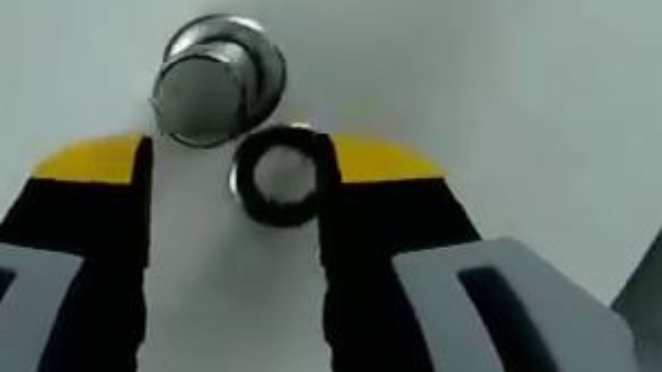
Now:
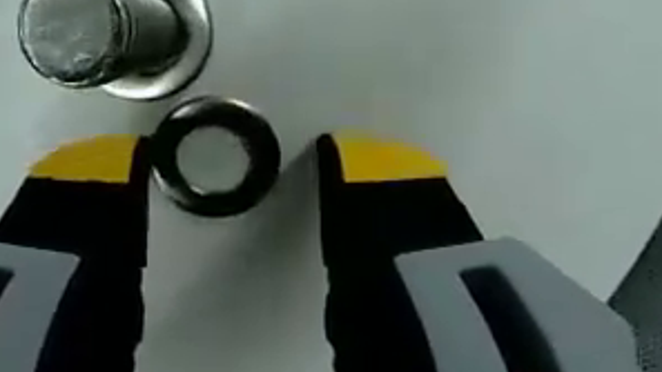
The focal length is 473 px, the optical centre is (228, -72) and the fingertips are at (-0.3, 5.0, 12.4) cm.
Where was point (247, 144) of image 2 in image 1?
[304, 158]
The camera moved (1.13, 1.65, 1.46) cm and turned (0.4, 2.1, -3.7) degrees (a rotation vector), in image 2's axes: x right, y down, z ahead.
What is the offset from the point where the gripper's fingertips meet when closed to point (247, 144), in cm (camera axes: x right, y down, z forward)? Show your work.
In image 1: (304, 158)
Lens distortion: too large to triangulate
Estimated depth ~ 12.3 cm
Right of the camera ~ 0.5 cm
Down from the camera ~ 6.1 cm
From the fingertips = (right, down, depth) - fingertips = (0.5, 6.1, 12.3) - (-0.3, 5.0, 12.4) = (0.8, 1.1, -0.1) cm
Between the fingers? maybe
